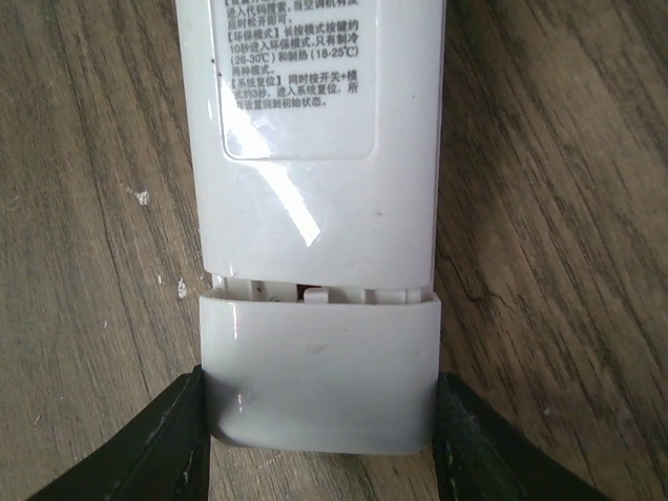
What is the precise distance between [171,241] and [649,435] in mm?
136

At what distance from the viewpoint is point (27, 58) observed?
0.14 m

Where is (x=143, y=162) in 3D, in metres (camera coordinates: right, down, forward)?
(-0.061, -0.028, 0.131)

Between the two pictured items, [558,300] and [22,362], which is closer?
[558,300]

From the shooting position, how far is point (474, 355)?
0.10 meters

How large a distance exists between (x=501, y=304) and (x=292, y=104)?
70 mm

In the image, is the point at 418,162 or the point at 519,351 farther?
the point at 519,351

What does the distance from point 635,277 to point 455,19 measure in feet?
0.26

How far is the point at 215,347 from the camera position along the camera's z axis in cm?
8.7

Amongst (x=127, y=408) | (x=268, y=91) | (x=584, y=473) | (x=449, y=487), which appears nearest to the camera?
(x=449, y=487)

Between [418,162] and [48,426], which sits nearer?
[418,162]

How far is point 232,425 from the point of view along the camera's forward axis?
0.267 ft

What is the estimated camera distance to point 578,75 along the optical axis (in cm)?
10.2

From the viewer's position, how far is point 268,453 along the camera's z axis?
0.12m

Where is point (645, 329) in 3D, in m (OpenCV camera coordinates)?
(0.073, 0.019, 0.096)

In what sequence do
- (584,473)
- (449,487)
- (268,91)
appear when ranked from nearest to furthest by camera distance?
(449,487) < (268,91) < (584,473)

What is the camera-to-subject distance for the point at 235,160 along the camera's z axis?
0.266 ft

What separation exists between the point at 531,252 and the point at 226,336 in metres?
0.08

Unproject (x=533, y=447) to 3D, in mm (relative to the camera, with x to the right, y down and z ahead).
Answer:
(30, 30, 62)

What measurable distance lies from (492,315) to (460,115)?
5.3cm

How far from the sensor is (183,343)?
0.12 metres

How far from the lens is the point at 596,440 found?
9.7 centimetres

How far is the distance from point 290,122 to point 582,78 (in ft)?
0.25
